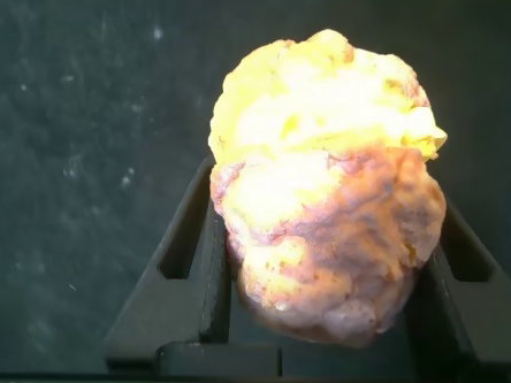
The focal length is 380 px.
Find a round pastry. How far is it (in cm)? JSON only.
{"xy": [326, 136], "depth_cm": 7.9}
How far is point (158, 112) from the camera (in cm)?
18.4
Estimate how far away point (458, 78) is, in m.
0.18
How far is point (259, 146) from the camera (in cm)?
8.4
